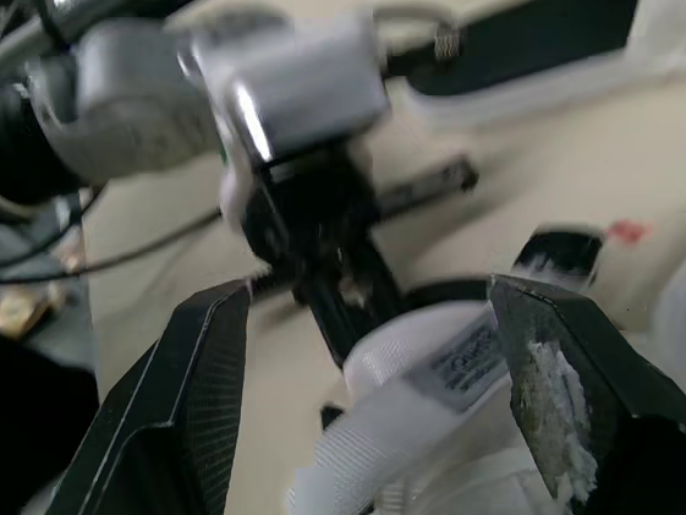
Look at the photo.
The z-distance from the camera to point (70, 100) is 9 inches.
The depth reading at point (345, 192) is 7 inches.
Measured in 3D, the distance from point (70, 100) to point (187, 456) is 8 inches.
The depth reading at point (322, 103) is 6 inches.
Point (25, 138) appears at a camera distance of 9 inches.
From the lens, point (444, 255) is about 9 inches away.
